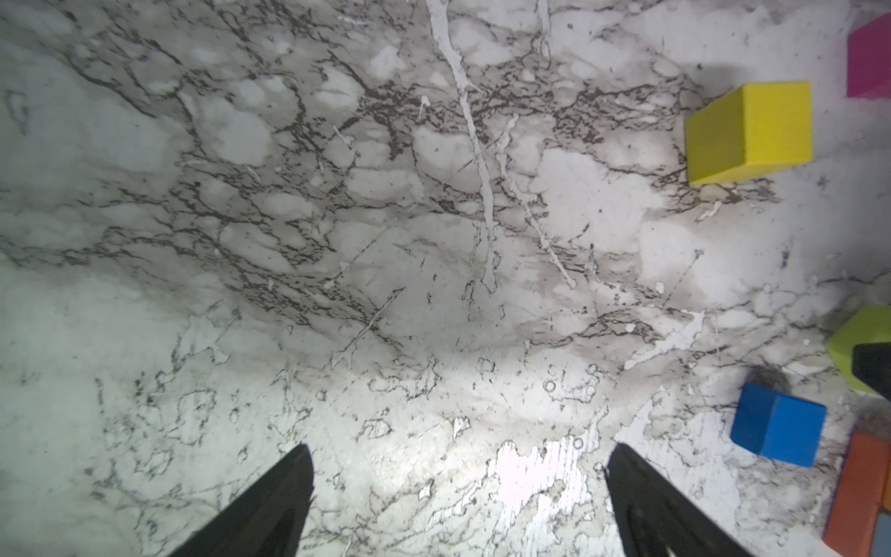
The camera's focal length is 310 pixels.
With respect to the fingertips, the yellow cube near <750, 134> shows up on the right side of the frame.
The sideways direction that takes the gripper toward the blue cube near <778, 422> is right.
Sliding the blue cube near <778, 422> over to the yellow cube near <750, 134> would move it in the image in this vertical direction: up.
